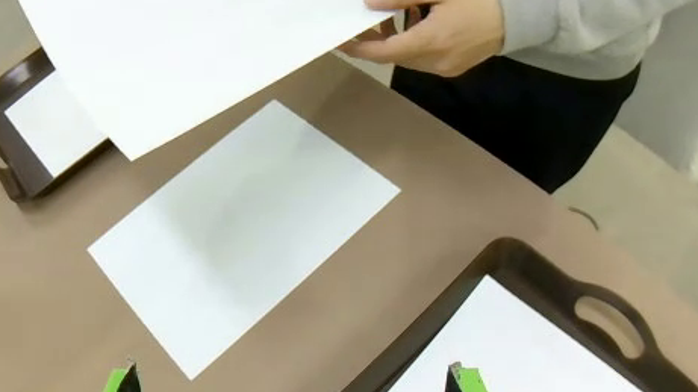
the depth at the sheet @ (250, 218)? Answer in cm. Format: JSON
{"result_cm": 59.1}
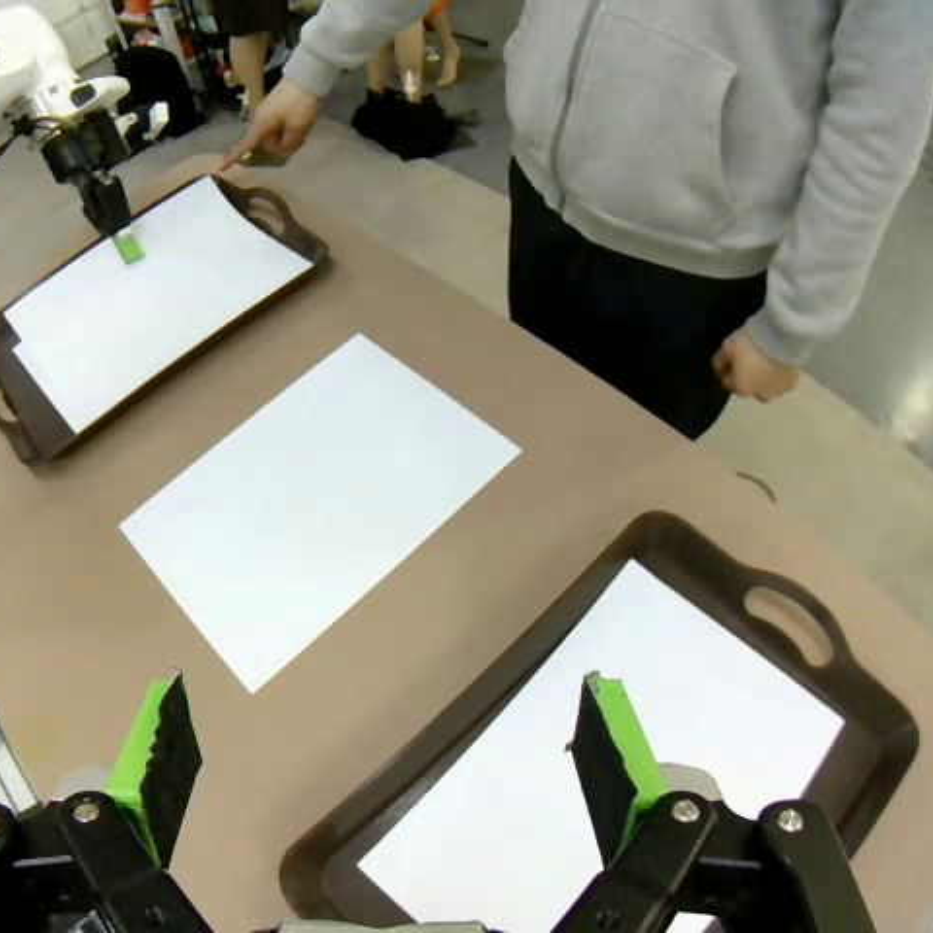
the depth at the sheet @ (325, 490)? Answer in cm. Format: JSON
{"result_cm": 59.0}
